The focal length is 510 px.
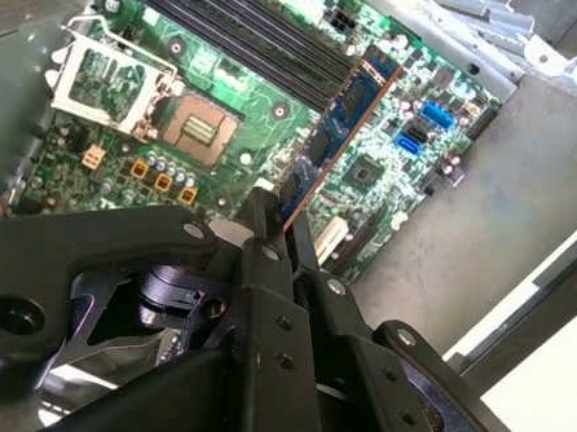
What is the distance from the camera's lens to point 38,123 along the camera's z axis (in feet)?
1.106

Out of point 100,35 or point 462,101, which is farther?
point 462,101

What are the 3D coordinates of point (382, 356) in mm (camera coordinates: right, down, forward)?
(17, 26, 96)

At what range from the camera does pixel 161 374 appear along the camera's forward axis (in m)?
0.075

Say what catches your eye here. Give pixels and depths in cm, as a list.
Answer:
- ram [353,105]: 14.2 cm

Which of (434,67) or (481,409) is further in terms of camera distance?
(434,67)

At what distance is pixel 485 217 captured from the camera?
0.304m

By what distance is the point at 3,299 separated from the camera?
2.65 inches

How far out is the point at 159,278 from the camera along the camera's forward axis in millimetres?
103

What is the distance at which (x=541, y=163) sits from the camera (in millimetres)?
287

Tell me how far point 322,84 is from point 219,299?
236 mm

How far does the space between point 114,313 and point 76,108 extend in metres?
0.245

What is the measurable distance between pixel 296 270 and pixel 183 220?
1.31 inches

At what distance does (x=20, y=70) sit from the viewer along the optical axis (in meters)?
0.250

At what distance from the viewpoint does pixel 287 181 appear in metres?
0.158

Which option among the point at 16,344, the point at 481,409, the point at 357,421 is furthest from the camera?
the point at 481,409

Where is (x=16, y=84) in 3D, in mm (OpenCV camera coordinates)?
(-140, -68, 255)

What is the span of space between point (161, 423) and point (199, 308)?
45 mm
